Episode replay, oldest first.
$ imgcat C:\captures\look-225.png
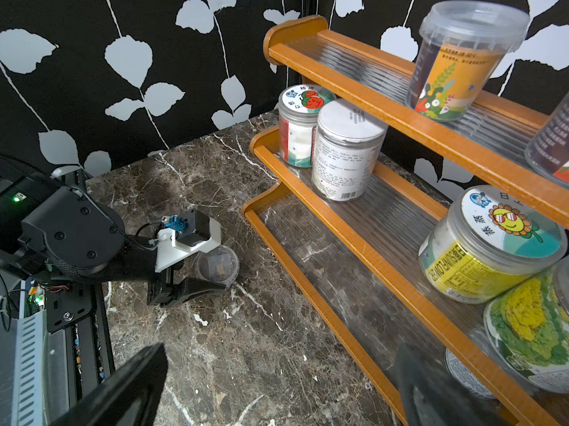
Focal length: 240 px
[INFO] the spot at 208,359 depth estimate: 36.3 cm
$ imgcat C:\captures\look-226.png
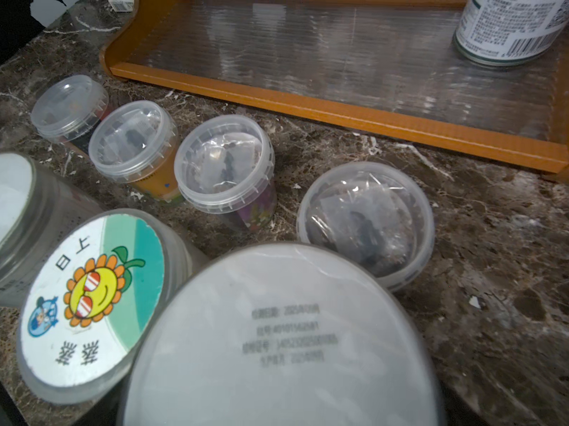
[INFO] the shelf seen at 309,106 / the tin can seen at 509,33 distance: 15.8 cm
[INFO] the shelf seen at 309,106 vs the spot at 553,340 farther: the shelf seen at 309,106
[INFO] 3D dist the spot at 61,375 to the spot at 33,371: 1.6 cm
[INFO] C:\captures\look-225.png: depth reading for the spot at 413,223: 32.5 cm
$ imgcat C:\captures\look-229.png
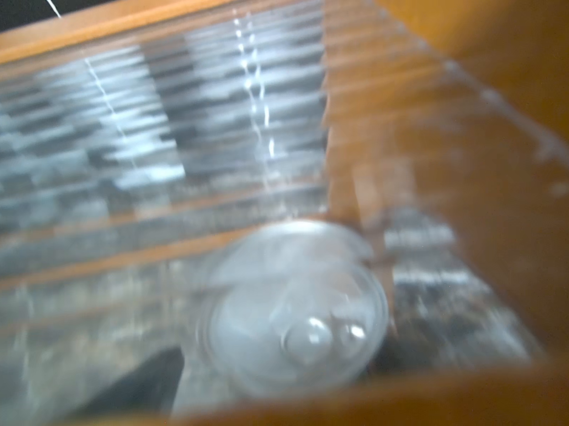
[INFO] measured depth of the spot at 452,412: 6.1 cm
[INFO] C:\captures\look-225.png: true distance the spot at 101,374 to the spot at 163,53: 63.8 cm
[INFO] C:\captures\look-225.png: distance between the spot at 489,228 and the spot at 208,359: 38.8 cm
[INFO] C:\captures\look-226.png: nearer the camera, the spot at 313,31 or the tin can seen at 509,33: the tin can seen at 509,33
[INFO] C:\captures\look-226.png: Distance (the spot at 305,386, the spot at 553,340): 17.4 cm
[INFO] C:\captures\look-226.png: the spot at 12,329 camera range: 20.5 cm
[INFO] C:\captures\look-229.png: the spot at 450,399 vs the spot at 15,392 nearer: the spot at 450,399
